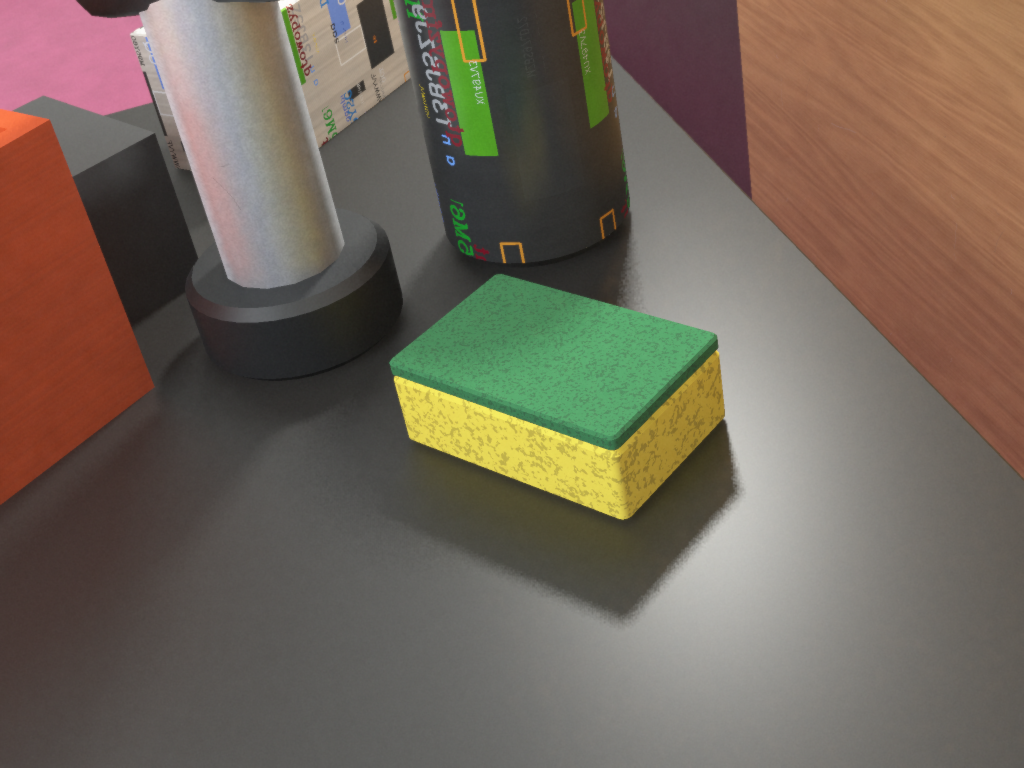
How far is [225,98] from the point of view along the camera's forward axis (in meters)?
0.508

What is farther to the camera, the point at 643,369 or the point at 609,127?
the point at 609,127

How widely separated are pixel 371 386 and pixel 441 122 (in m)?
0.111

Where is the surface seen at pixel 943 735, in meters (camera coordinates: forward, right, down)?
(0.376, 0.114, 0.093)

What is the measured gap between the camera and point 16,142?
19.61 inches

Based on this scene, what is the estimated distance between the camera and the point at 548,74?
1.799 ft

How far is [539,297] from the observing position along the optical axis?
51.4 cm

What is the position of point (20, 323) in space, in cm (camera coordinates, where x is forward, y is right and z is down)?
(51.7, -17.9, -2.2)

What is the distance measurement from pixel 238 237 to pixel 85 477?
4.23 inches

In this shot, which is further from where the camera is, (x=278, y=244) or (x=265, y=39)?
(x=278, y=244)

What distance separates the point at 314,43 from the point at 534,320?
27.8cm

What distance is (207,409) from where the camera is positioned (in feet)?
1.828

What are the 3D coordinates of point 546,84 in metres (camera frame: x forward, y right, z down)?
(0.550, 0.013, -0.116)

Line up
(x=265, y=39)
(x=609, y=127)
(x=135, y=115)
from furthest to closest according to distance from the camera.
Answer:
1. (x=135, y=115)
2. (x=609, y=127)
3. (x=265, y=39)

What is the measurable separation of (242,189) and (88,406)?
0.347ft

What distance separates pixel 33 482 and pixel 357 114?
0.975 feet

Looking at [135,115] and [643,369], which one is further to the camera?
[135,115]

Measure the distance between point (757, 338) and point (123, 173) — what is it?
27.2 centimetres

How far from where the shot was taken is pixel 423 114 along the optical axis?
580 mm

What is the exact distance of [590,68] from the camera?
0.560 meters

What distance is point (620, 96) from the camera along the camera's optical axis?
2.369 feet

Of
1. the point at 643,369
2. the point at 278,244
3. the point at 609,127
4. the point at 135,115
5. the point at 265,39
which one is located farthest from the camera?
the point at 135,115

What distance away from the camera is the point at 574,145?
569mm
